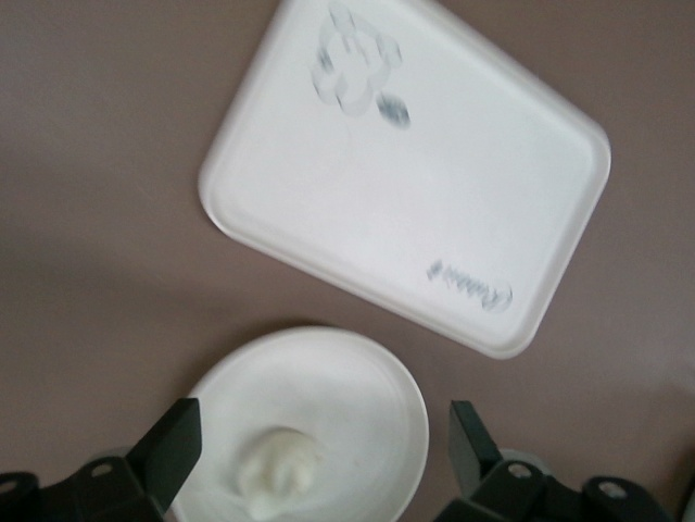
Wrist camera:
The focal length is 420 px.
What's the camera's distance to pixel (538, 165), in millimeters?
362 mm.
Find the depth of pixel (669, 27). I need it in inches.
15.0 in.
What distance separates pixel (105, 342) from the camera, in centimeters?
28.6 cm.
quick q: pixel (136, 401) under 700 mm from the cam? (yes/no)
Yes.
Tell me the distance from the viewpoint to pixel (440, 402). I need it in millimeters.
365 mm.
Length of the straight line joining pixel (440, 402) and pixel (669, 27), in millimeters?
397 mm.
